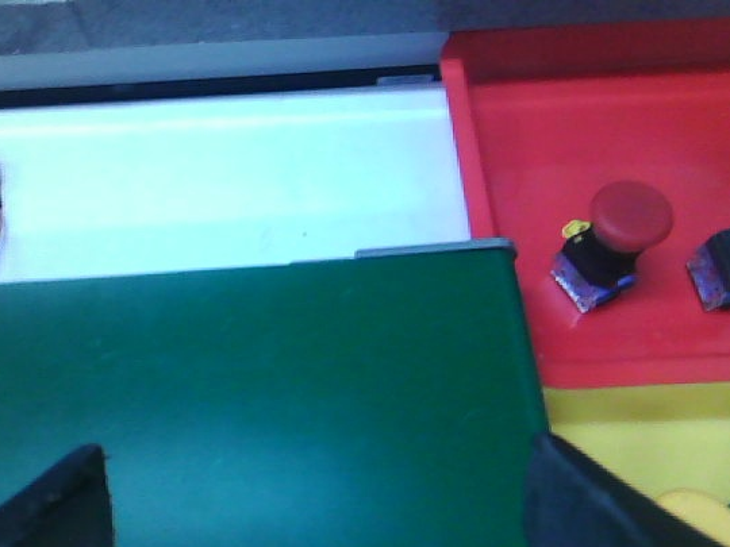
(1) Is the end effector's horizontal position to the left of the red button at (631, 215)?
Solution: yes
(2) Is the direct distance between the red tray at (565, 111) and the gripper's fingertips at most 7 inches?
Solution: no
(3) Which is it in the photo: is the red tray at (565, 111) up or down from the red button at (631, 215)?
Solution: up
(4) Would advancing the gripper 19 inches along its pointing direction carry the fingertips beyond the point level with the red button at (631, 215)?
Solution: yes
